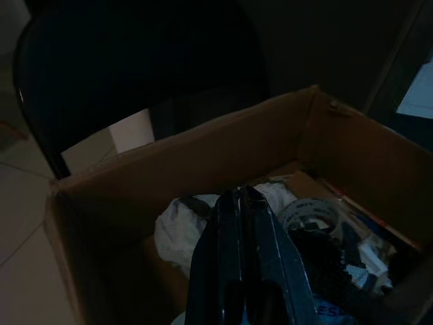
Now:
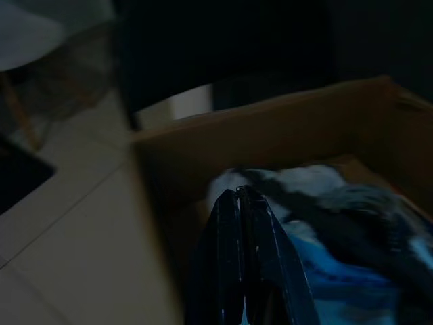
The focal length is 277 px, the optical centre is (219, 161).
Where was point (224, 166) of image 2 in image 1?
[167, 198]
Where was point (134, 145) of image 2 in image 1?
[55, 198]
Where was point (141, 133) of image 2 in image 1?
[64, 180]
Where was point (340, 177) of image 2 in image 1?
[286, 194]
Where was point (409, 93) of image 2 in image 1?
[338, 101]
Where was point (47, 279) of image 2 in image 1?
out of view
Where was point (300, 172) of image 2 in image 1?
hidden
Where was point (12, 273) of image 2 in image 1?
out of view
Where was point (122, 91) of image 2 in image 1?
[39, 133]
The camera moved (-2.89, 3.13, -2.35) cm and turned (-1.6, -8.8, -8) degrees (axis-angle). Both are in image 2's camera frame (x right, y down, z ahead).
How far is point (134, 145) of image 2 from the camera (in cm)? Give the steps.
Same point in image 1: (55, 198)
Lens distortion: small
Without the rotation = (55, 198) rotated by (1.6, 8.8, 8) degrees = (106, 169)
Parallax in x = 106 - 134 = -28 px
Pixels from centre = 106 - 219 = -113 px
Depth = (focal length * move right - pixels from centre * move ahead) / parallax = (277 * (-2.89) - (-113) * (-2.35)) / (-28) = (-800.53 - 265.55) / (-28) = -1066.08 / (-28) = 38.1 cm
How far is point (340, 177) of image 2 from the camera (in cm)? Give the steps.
Same point in image 1: (286, 194)
Lens distortion: small
Without the rotation = (286, 194) rotated by (1.6, 8.8, 8) degrees = (328, 200)
Parallax in y = 200 - 177 = 23 px
Pixels from centre = 200 - 161 = 39 px
Depth = (focal length * move down - pixels from centre * move ahead) / parallax = (277 * 3.13 - 39 * (-2.35)) / 23 = (867.01 - (-91.65)) / 23 = 958.66 / 23 = 41.7 cm
